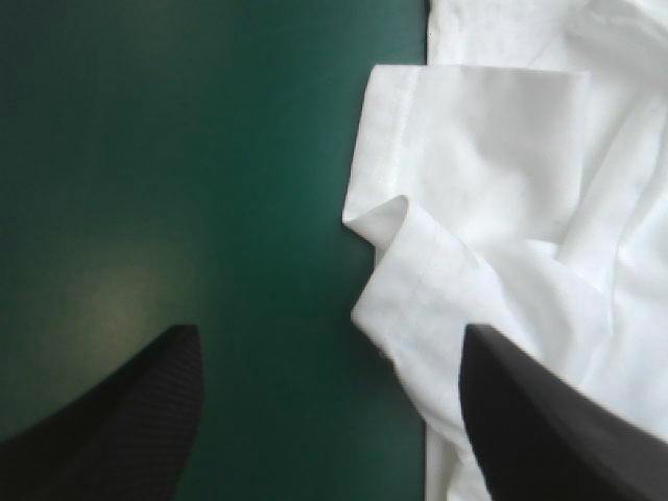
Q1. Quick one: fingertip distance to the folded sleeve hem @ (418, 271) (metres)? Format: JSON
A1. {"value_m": 0.090}

